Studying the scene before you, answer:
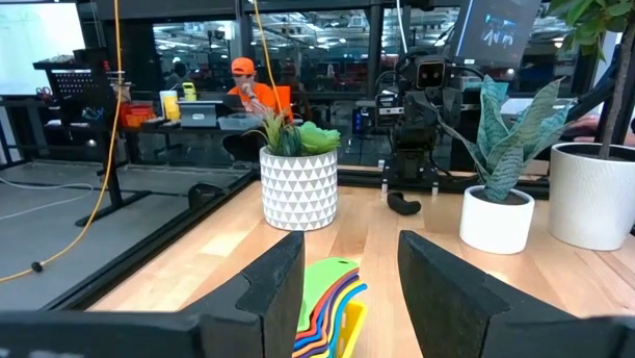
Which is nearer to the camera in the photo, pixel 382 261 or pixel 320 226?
pixel 382 261

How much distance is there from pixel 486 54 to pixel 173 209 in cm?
230.6

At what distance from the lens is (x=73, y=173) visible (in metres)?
3.481

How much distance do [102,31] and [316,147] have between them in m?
3.219

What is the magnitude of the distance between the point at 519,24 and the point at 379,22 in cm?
60.5

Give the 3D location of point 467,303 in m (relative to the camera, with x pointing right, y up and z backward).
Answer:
(0.029, -0.024, -0.064)

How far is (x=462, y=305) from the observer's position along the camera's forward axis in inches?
2.58

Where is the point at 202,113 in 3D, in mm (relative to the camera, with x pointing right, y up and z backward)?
(-699, 393, -2045)

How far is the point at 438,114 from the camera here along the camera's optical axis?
54.8 centimetres

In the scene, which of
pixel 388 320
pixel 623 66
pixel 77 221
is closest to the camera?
pixel 388 320

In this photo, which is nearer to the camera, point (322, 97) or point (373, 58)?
point (373, 58)

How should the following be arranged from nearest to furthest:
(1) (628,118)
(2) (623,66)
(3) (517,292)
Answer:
1. (3) (517,292)
2. (2) (623,66)
3. (1) (628,118)

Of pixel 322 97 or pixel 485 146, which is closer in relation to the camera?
pixel 485 146

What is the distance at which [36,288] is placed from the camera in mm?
1634

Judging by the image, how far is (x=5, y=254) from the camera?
76.58 inches

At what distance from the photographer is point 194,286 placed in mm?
415

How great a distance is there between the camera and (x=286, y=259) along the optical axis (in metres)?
0.082

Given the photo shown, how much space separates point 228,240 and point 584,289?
0.484 metres

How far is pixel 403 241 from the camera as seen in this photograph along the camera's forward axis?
100mm

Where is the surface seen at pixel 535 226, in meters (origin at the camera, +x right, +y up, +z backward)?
(0.364, -0.079, -0.555)

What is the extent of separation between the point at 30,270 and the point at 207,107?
4.251 ft

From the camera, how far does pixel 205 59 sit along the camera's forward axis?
332.7 centimetres

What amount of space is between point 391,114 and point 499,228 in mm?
248
